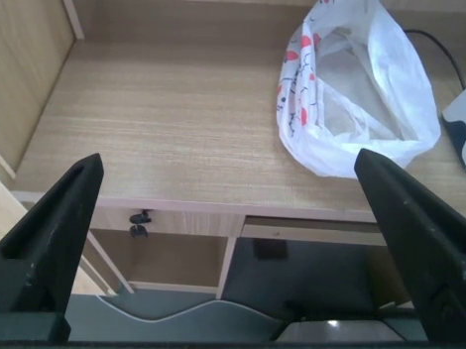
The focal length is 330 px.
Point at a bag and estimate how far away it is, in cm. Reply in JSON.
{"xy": [357, 102], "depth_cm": 50.5}
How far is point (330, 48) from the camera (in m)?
0.571
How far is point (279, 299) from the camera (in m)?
1.041
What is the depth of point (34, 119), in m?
0.480
